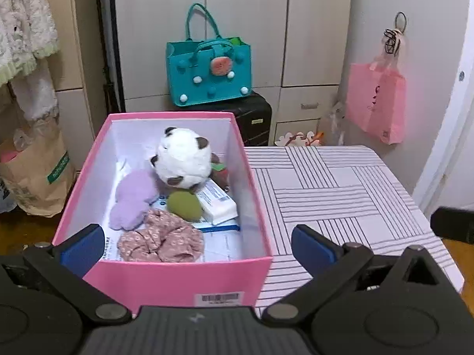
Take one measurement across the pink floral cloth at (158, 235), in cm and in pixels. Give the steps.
Actual span: about 10.3 cm
Edge pixels: (122, 235), (203, 237)
Span in pixels = sqrt((203 - 122)^2 + (237 - 235)^2) = 81 px
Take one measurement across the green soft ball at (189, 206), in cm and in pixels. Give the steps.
Actual span: about 5.2 cm
Edge pixels: (168, 195), (202, 213)
Span in pixels = sqrt((202 - 168)^2 + (213 - 195)^2) = 38 px
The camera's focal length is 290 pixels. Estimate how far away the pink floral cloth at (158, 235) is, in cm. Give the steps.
Distance from the camera = focal length * actual span / span in pixels = 290 * 10.3 / 81 = 36.9 cm
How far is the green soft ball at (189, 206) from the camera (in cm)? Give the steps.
Distance from the camera = focal length * actual span / span in pixels = 290 * 5.2 / 38 = 39.7 cm
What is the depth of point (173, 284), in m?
0.253
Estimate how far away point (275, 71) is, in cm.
122.9
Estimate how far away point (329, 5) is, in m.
1.083
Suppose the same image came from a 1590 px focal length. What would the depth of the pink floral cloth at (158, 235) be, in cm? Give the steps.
Distance from the camera = focal length * actual span / span in pixels = 1590 * 10.3 / 81 = 202.2 cm
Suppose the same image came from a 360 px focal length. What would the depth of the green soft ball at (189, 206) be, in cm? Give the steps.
Distance from the camera = focal length * actual span / span in pixels = 360 * 5.2 / 38 = 49.3 cm
